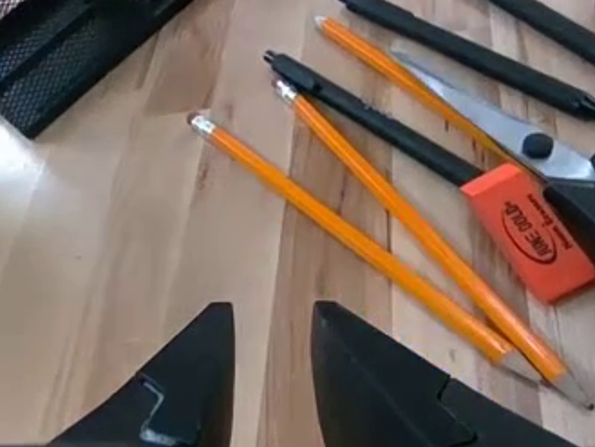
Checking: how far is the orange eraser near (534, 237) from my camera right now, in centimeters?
19.7 cm

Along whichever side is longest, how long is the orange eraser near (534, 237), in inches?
1.9 in

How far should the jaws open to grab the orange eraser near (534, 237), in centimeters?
2.1 cm

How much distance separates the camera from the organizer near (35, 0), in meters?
0.344 m

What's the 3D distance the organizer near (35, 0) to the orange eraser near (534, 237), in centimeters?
29.6 cm

